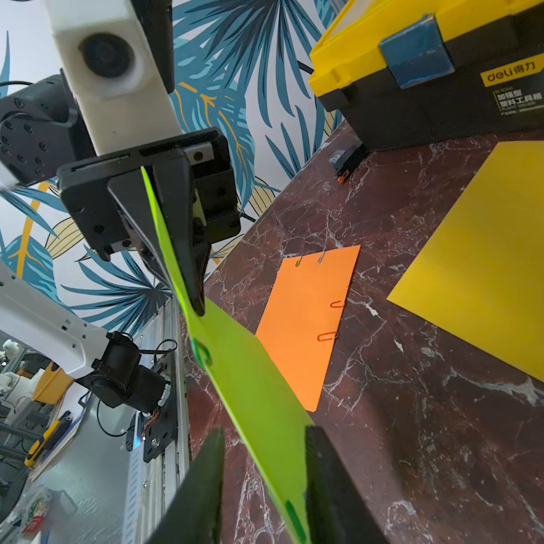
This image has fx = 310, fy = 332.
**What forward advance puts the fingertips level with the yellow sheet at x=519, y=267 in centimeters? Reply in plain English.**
The forward distance from the fingertips along the gripper's axis to the yellow sheet at x=519, y=267 is 17.5 cm.

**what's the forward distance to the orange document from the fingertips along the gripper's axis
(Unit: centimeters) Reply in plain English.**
Only counting the approach direction, the orange document is forward of the fingertip plane by 28.7 cm.

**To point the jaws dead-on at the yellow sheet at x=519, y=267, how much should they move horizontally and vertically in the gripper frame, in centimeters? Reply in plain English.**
The in-plane displacement from the gripper axis to the yellow sheet at x=519, y=267 amounts to 22.0 cm right and 2.9 cm down.

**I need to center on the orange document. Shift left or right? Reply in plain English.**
The orange document lies to the gripper's right.

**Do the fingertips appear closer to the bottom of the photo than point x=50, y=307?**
Yes.

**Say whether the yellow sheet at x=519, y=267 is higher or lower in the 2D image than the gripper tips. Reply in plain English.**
The yellow sheet at x=519, y=267 is higher in the 2D image.

